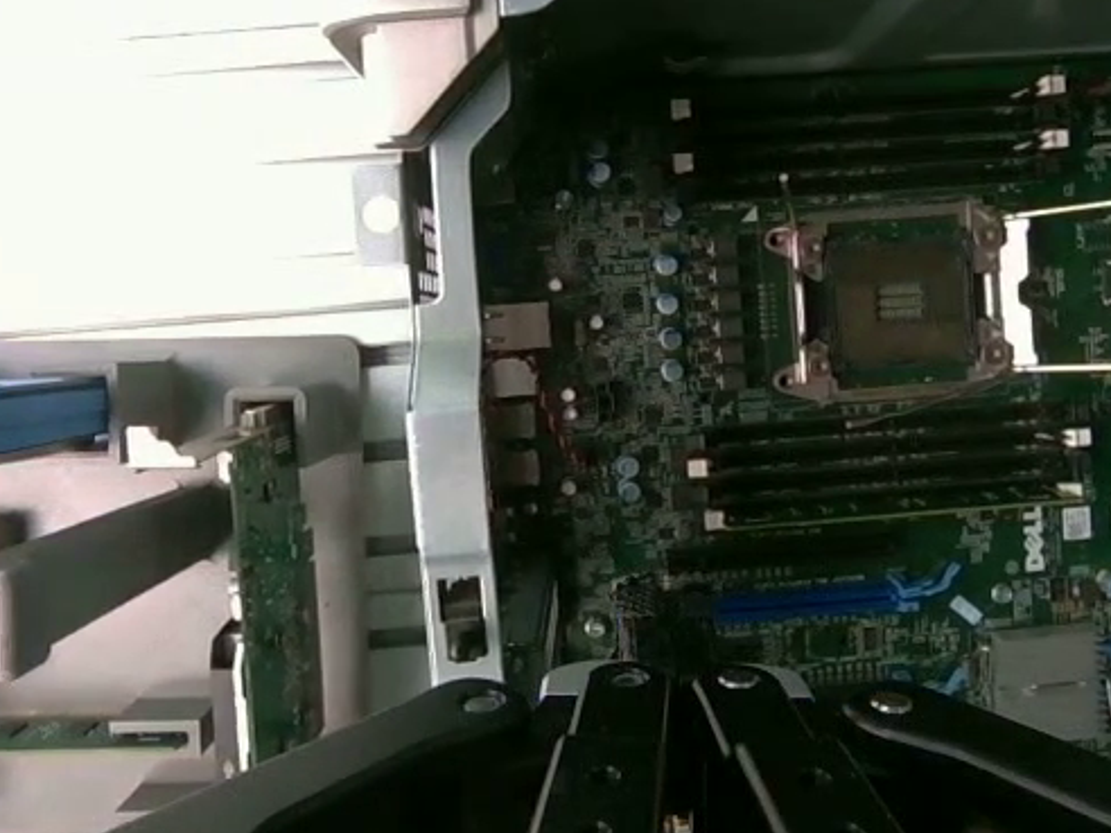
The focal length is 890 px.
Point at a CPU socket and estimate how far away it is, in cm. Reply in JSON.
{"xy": [895, 283], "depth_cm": 35.0}
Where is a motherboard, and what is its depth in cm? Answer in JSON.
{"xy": [870, 380], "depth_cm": 35.1}
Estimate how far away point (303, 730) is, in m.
0.334
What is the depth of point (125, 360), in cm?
36.3
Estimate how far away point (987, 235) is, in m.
0.347
